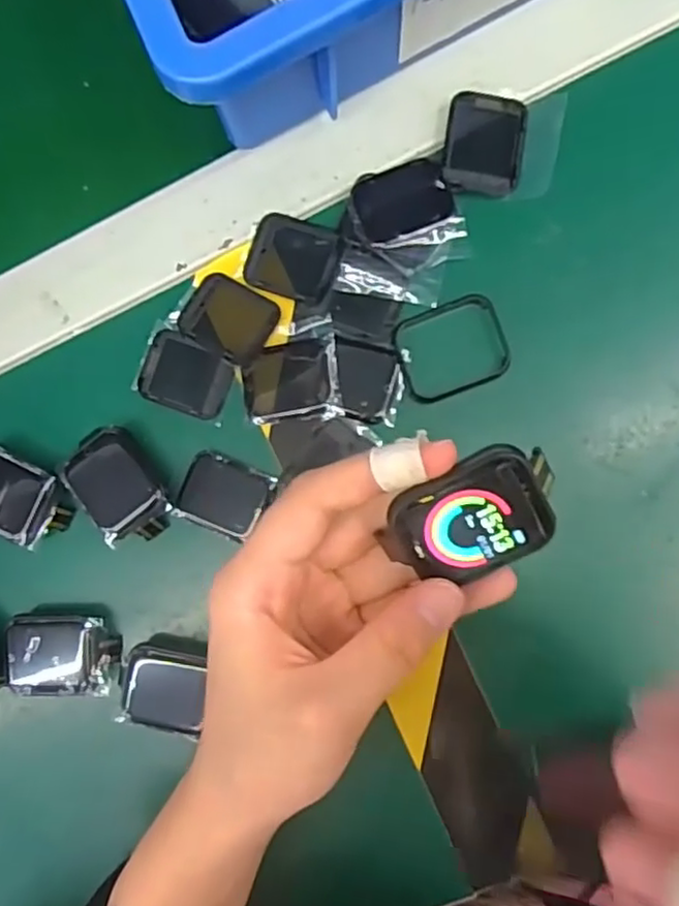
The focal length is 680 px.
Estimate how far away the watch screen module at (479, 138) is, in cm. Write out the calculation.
Edges: (483, 93), (483, 197)
Real size: about 4.4 cm
Apparent size = 197 - 93 = 104 px
Distance = focal length * real size / apparent size = 680 * 4.4 / 104 = 28.8 cm
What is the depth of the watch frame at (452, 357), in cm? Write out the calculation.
Edges: (400, 368), (504, 332)
Real size: about 4.7 cm
Apparent size = sqrt((504 - 400)^2 + (368 - 332)^2) = 110 px
Distance = focal length * real size / apparent size = 680 * 4.7 / 110 = 29.1 cm
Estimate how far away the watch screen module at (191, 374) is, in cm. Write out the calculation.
Edges: (144, 357), (228, 396)
Real size: about 4.1 cm
Apparent size = sqrt((228 - 144)^2 + (396 - 357)^2) = 93 px
Distance = focal length * real size / apparent size = 680 * 4.1 / 93 = 30.0 cm
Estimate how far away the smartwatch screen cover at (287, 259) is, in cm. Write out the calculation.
Edges: (250, 245), (337, 273)
Real size: about 4.0 cm
Apparent size = sqrt((337 - 250)^2 + (273 - 245)^2) = 91 px
Distance = focal length * real size / apparent size = 680 * 4.0 / 91 = 29.9 cm
